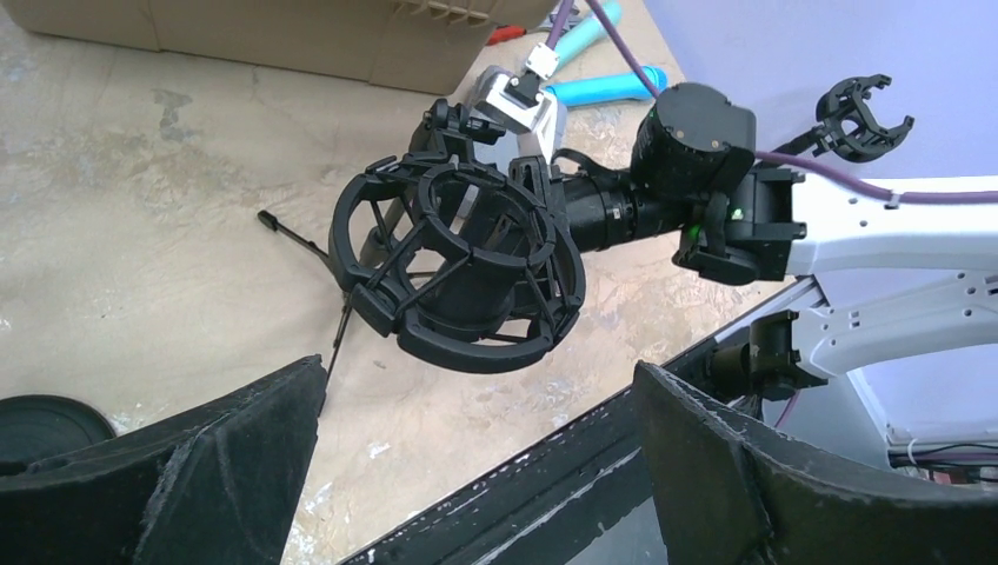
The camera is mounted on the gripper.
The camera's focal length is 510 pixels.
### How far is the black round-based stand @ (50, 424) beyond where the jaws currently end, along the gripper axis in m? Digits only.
0.086

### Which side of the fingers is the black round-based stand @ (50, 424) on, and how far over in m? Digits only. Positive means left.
+0.319

